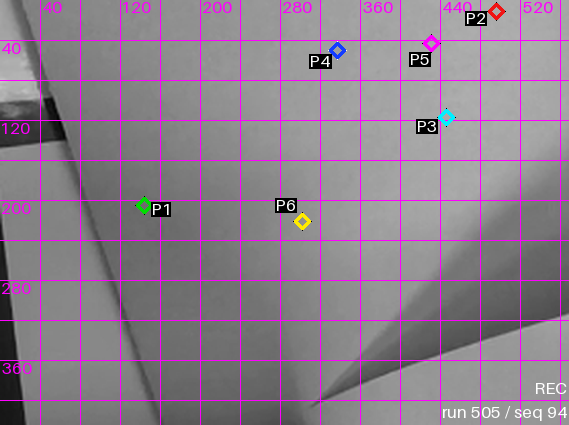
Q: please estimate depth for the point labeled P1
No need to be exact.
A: About 8 centimetres.
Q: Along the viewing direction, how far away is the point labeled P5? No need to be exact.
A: About 10 centimetres.
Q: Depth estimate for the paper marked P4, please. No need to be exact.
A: About 9 centimetres.
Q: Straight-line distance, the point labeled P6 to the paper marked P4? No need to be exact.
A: About 2 centimetres.
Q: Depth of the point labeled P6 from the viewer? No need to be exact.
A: About 9 centimetres.
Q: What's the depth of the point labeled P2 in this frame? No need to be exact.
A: About 10 centimetres.
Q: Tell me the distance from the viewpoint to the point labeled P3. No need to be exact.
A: About 10 centimetres.
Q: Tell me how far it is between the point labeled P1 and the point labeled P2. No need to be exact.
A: About 5 centimetres.
